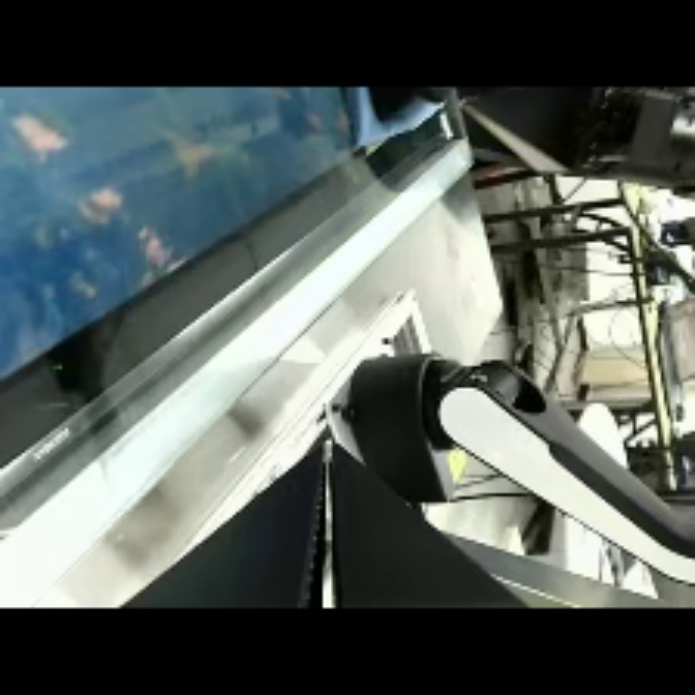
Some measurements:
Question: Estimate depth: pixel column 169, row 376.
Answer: I'd estimate 53.7 cm.

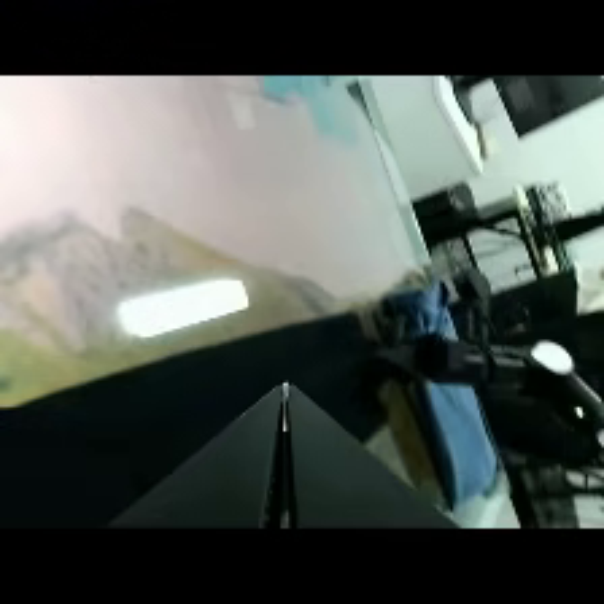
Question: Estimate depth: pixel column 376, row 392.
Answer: I'd estimate 88.7 cm.

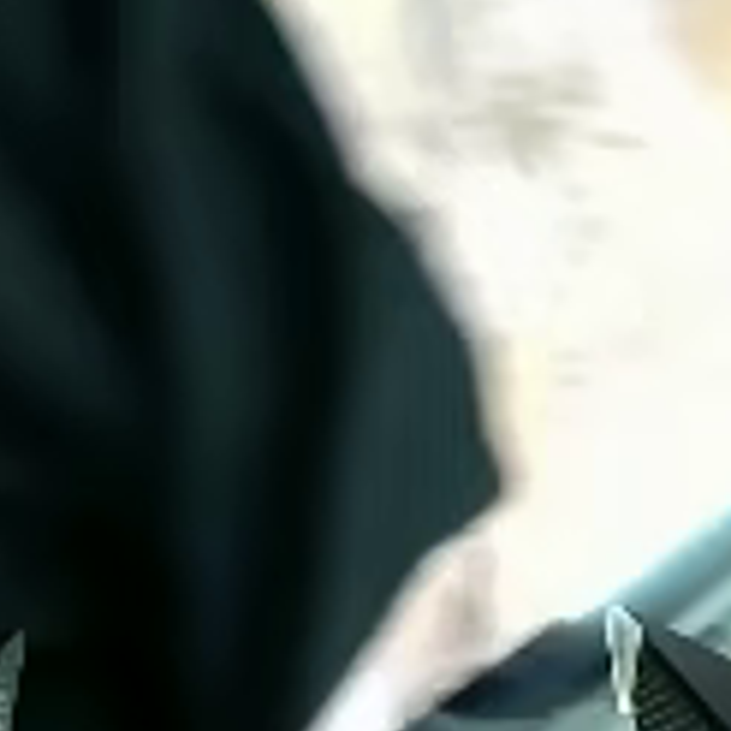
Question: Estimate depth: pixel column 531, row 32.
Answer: I'd estimate 51.0 cm.

